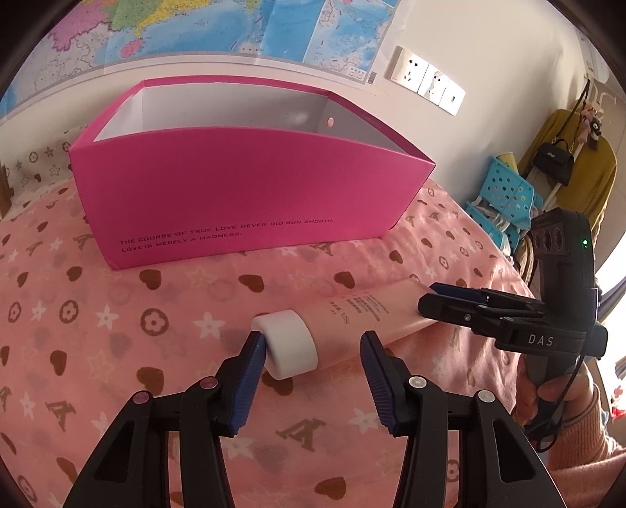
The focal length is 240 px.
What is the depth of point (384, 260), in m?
0.24
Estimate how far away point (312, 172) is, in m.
0.16
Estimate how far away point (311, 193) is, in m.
0.17
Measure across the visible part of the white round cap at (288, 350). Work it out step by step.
True size ≈ 3.7 cm
Opposite edges: (274, 312), (297, 374)
Size in the image = sqrt((297 - 274)^2 + (374 - 312)^2) = 66 px
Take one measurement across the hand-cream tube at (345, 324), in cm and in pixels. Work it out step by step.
True size ≈ 4.1 cm
Opposite edges: (338, 296), (353, 357)
Size in the image = sqrt((353 - 338)^2 + (357 - 296)^2) = 63 px
